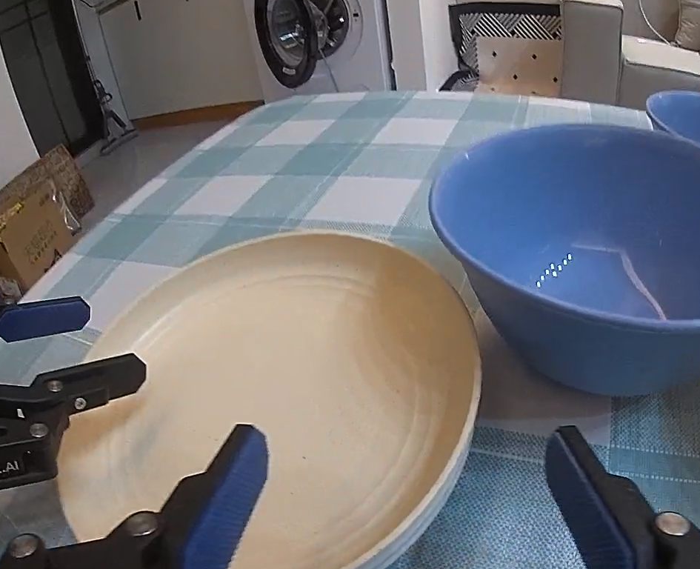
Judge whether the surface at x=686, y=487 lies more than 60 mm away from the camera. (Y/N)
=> Y
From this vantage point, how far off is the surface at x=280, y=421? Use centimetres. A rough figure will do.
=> The camera is 20 cm from the surface at x=280, y=421.
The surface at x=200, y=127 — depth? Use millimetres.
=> The surface at x=200, y=127 sits about 2250 mm away.
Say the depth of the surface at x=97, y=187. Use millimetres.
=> Somewhere near 1932 mm.
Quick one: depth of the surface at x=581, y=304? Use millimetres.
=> The camera is 208 mm from the surface at x=581, y=304.
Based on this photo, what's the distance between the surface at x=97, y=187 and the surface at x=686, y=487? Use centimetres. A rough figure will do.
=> Roughly 233 cm in a straight line.
